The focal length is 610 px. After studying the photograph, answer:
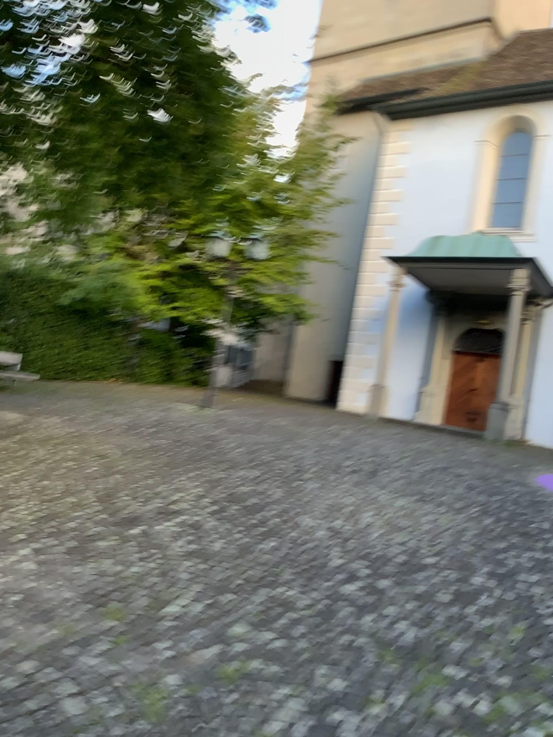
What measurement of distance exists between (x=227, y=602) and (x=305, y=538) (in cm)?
140

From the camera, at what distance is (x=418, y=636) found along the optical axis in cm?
301

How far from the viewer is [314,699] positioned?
2.38m

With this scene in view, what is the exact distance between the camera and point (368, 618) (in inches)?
124

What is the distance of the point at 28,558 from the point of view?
11.7 feet

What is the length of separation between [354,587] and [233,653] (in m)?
1.15

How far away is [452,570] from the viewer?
410 cm

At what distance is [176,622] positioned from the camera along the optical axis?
2.91 m

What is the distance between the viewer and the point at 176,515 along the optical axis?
476 centimetres

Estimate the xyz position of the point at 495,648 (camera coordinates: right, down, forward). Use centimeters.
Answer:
(107, 140, 297)

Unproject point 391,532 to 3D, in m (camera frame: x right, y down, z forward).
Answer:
(0.93, 1.38, 4.90)

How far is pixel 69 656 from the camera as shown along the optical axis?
2502mm

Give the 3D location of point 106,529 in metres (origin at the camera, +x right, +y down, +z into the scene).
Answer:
(-1.16, 1.17, 4.21)

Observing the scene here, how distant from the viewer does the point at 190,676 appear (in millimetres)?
2439
